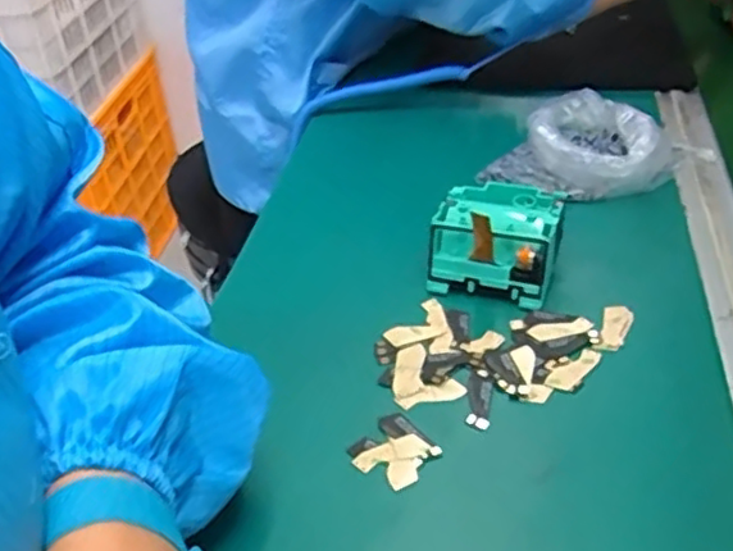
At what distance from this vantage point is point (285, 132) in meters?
0.75

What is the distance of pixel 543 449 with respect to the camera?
385 millimetres

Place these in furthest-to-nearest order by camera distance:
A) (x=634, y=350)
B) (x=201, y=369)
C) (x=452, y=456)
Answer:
(x=634, y=350), (x=452, y=456), (x=201, y=369)

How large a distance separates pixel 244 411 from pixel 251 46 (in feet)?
1.61

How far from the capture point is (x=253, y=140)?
2.534ft

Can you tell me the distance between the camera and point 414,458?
1.250 feet

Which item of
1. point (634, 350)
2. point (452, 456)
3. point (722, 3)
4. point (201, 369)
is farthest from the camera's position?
point (722, 3)

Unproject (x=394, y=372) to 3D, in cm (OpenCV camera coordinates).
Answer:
(1.5, 5.3, 42.9)

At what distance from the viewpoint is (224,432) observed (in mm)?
330

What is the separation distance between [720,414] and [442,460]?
143 millimetres

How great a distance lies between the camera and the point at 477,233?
46.1 centimetres

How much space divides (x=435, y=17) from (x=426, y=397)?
0.38 metres

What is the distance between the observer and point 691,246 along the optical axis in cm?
51.5

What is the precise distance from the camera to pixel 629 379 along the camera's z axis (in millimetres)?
415

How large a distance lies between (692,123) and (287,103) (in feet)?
1.17

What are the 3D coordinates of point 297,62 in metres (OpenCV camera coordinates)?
(-0.064, -0.199, 0.722)

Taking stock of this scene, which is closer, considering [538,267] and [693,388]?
[693,388]

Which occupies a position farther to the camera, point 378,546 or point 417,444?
point 417,444

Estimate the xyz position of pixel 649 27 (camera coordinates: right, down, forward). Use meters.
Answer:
(0.291, -0.256, 0.790)

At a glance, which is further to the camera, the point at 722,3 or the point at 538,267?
the point at 722,3

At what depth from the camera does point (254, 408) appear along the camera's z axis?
0.34 metres

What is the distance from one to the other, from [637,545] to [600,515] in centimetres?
2.0

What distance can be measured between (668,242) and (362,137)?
0.30 m
